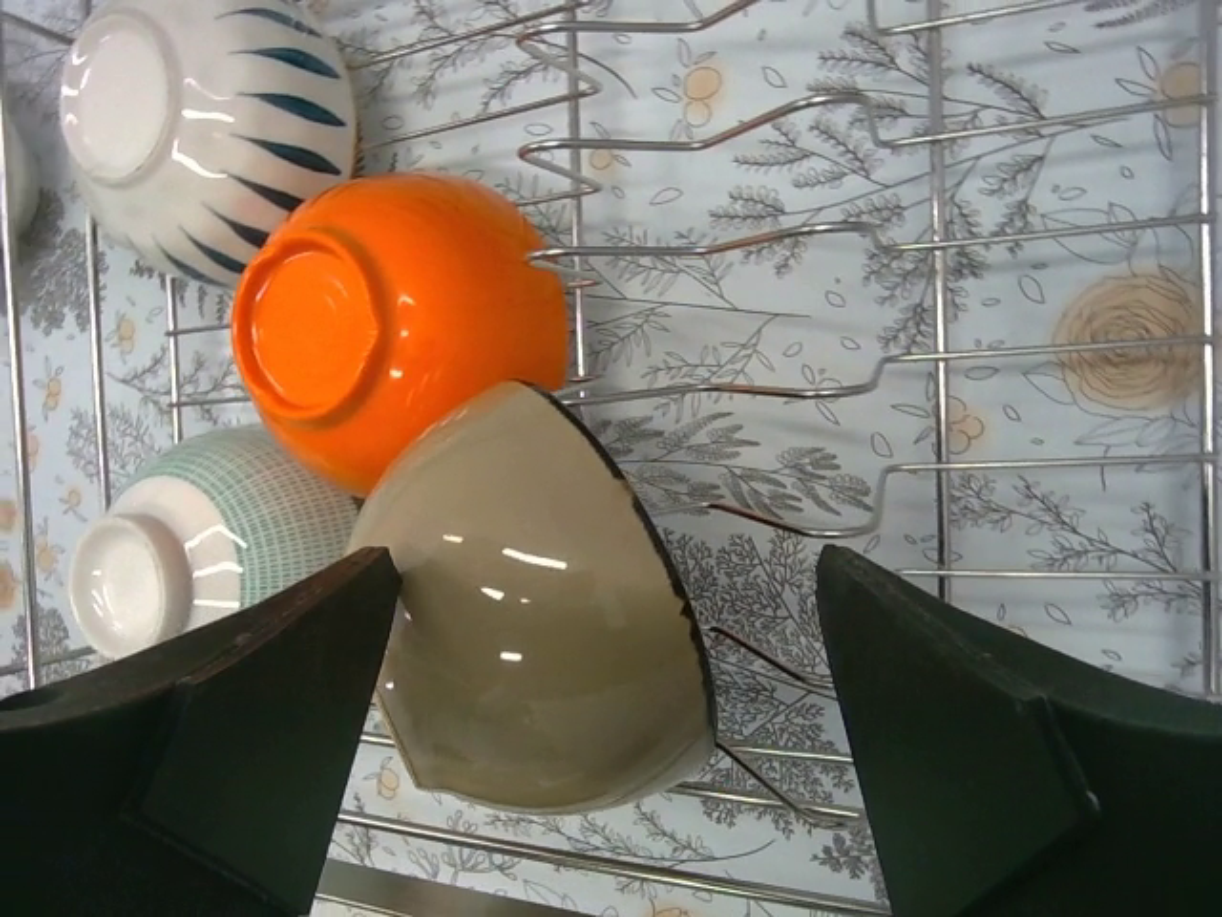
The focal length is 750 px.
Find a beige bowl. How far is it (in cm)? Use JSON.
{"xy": [545, 686], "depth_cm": 14.1}
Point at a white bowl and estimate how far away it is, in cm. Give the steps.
Pixel: (210, 109)
Edge pixels: (67, 143), (356, 143)
Apparent span = 356 − 67 = 289 px
Actual span ≈ 9.4 cm
Distance = focal length × actual span ÷ apparent span = 750 × 9.4 ÷ 289 = 24.4 cm
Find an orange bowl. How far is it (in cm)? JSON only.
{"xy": [396, 300], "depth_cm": 20.7}
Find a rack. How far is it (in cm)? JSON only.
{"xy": [548, 33], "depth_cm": 27.3}
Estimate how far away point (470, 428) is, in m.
0.15
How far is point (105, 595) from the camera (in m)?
0.25
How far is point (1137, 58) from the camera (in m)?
0.21
